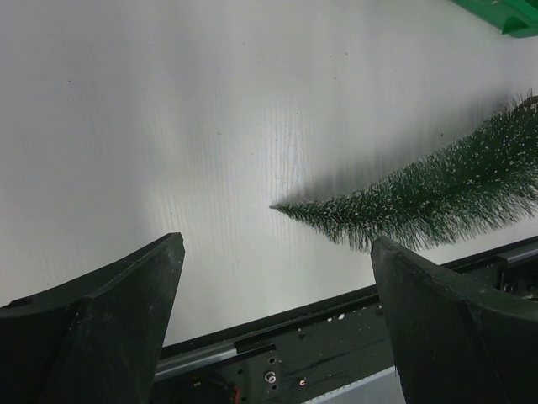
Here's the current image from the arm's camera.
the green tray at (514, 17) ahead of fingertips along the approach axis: 33 cm
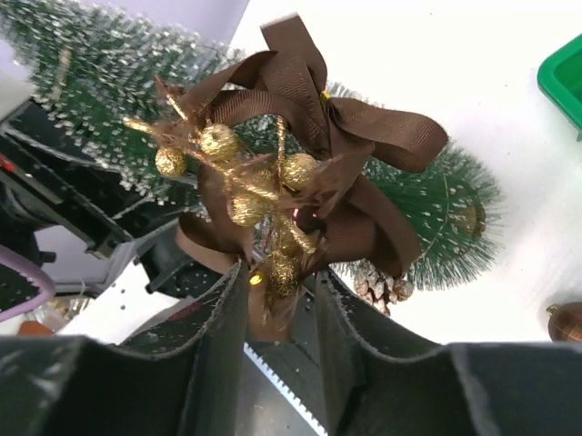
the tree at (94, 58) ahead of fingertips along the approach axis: 7 cm
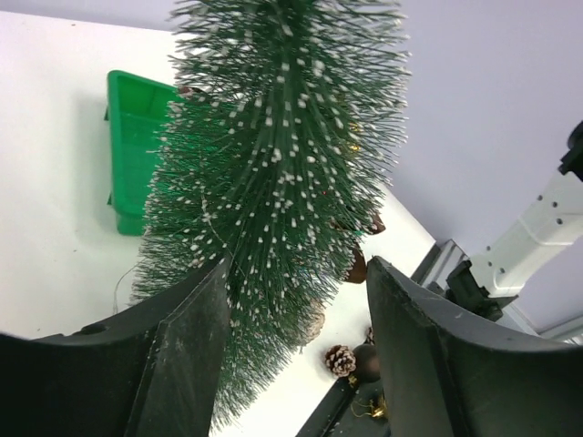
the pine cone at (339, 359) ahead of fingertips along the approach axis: 7 cm
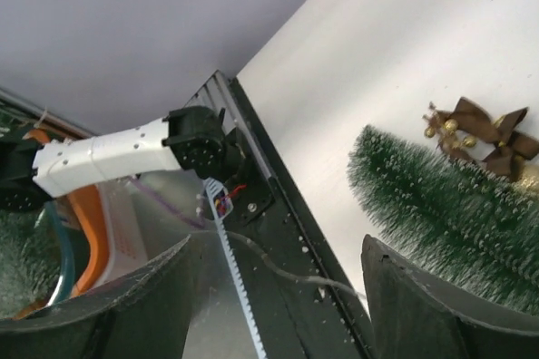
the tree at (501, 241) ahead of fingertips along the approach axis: 8 cm
